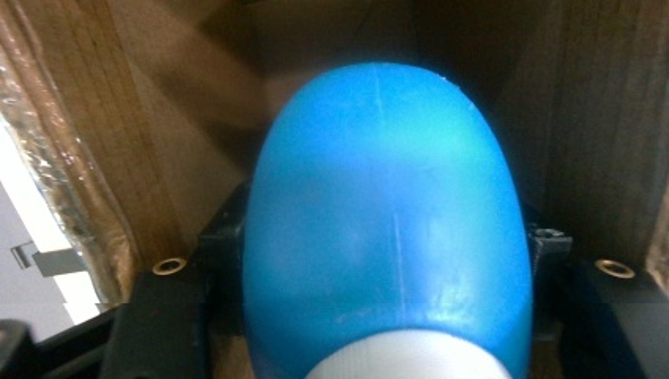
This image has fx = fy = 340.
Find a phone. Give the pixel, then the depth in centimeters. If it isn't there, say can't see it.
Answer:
can't see it
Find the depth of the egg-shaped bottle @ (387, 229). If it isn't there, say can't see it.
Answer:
7.5cm, roughly.
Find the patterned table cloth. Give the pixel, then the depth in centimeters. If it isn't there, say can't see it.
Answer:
can't see it
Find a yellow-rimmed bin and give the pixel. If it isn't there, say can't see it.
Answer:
can't see it
